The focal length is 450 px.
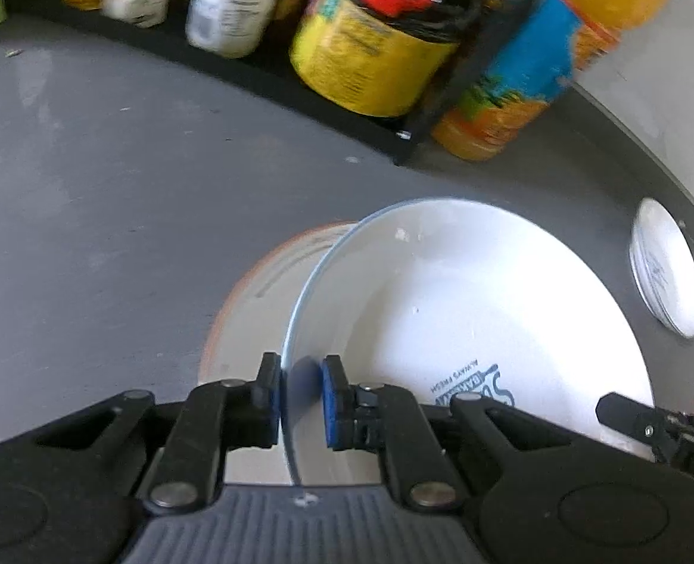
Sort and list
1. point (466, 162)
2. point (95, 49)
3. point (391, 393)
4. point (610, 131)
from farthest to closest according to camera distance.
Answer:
point (610, 131) > point (466, 162) > point (95, 49) > point (391, 393)

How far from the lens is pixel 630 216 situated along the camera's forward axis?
0.472 metres

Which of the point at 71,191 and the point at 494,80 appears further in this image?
the point at 494,80

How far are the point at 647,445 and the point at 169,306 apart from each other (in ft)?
0.851

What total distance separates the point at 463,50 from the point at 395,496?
27.0 cm

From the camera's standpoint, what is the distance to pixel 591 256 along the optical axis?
15.82 inches

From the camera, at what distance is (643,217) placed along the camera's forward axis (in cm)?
44.9

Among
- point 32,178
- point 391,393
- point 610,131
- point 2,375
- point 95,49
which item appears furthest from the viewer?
point 610,131

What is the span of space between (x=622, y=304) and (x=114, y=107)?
0.493 m

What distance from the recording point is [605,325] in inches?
8.22

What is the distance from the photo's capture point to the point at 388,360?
7.36 inches

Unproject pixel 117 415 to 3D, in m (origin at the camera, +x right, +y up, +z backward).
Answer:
(-0.047, -0.029, -0.081)

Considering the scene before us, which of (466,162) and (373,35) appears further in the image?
(466,162)

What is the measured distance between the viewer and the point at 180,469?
64 mm

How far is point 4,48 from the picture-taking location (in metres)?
0.219

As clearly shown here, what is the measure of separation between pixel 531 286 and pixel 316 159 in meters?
0.166

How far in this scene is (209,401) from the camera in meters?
0.091

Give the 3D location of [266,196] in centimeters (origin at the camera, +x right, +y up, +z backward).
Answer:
(-5.0, 5.4, -27.1)

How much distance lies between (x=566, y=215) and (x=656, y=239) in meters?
0.197

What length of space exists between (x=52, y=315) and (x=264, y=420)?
0.165m

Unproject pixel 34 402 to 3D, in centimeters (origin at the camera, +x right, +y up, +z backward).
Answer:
(-15.7, -6.5, -17.8)

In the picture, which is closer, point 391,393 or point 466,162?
point 391,393

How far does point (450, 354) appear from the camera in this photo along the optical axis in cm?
19.9
